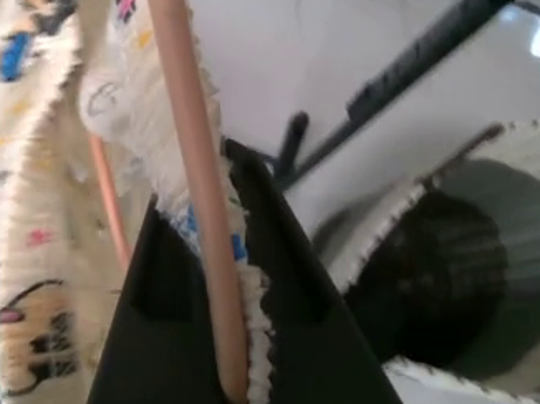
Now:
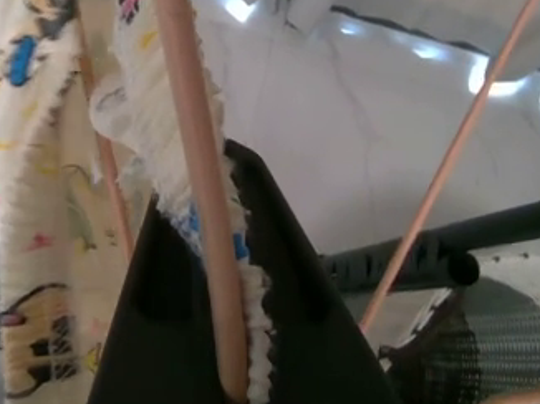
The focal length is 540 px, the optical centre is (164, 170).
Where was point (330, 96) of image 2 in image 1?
[394, 36]
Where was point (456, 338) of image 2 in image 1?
[488, 255]
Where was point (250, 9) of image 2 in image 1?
out of view
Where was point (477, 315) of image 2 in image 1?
[512, 230]
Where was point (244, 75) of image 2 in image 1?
[315, 6]
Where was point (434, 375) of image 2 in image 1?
[462, 292]
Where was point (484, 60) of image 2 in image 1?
out of view
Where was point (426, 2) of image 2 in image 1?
out of view
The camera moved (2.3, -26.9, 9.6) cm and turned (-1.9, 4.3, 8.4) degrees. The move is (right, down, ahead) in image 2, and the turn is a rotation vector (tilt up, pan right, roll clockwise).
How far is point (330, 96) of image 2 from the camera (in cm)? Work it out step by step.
Same point in image 1: (394, 36)
Lens distortion: small
Corrected for the turn = (394, 36) rotated by (1.9, -4.3, -8.4) degrees = (327, -8)
Disparity in y = -8 - 96 = -104 px
Pixels from centre = -8 - 170 = -178 px
Depth = (focal length × move down - pixels from centre × move ahead) / disparity = (540 × (-26.9) - (-178) × 9.6) / (-104) = (-14526 - (-1708.8)) / (-104) = -12817.2 / (-104) = 123.2 cm
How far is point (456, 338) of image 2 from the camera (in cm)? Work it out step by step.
Same point in image 1: (488, 255)
Lens distortion: small
Corrected for the turn = (488, 255) rotated by (1.9, -4.3, -8.4) degrees = (441, 191)
Disparity in y = 191 - 338 = -147 px
Pixels from centre = 191 - 170 = 21 px
Depth = (focal length × move down - pixels from centre × move ahead) / disparity = (540 × (-26.9) - 21 × 9.6) / (-147) = (-14526 - 201.6) / (-147) = -14727.6 / (-147) = 100.2 cm
